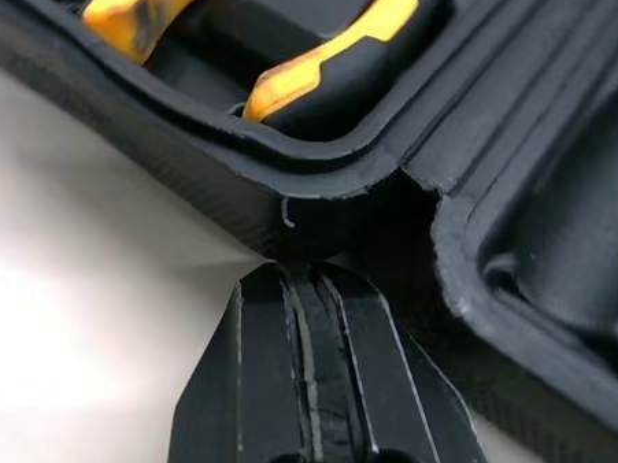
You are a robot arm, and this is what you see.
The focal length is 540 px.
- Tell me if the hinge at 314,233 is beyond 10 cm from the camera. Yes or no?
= no
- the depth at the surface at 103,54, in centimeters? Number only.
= 8.0
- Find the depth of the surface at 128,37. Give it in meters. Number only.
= 0.097
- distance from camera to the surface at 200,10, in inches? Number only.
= 4.5
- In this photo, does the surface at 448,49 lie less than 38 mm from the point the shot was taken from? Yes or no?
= no
